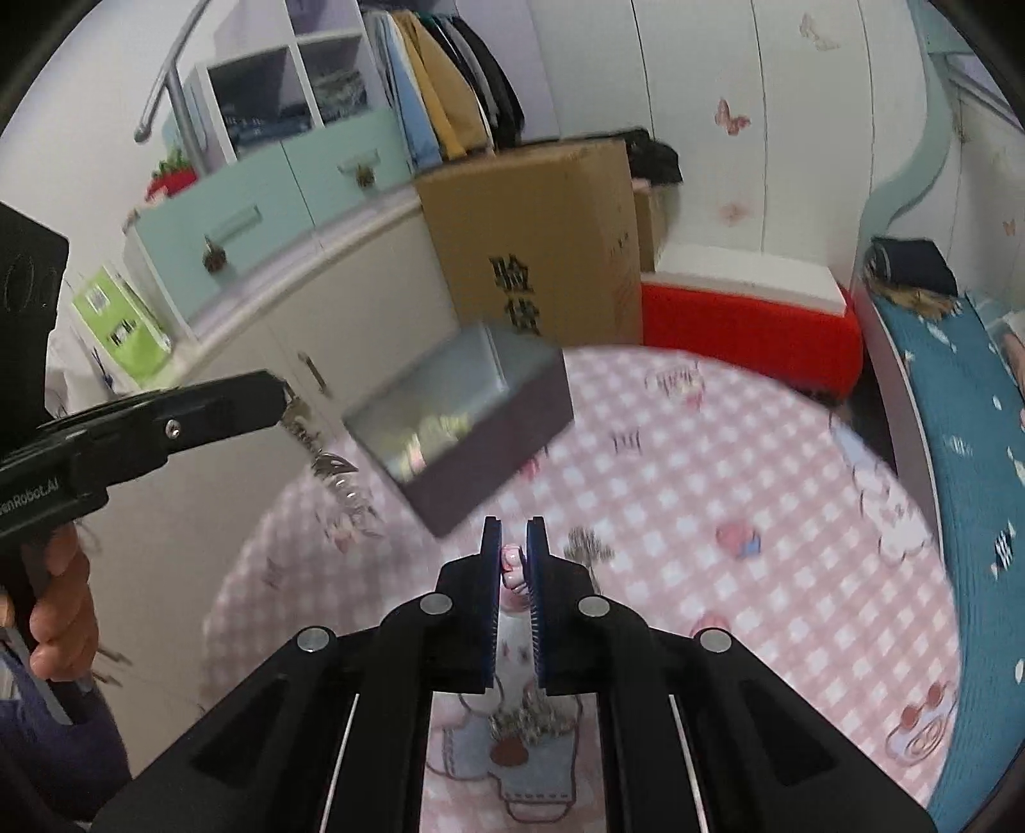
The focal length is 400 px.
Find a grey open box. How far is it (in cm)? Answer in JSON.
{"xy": [513, 411], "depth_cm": 25.3}
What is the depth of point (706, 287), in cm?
106.3
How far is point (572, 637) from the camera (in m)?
0.074
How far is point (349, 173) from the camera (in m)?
0.760
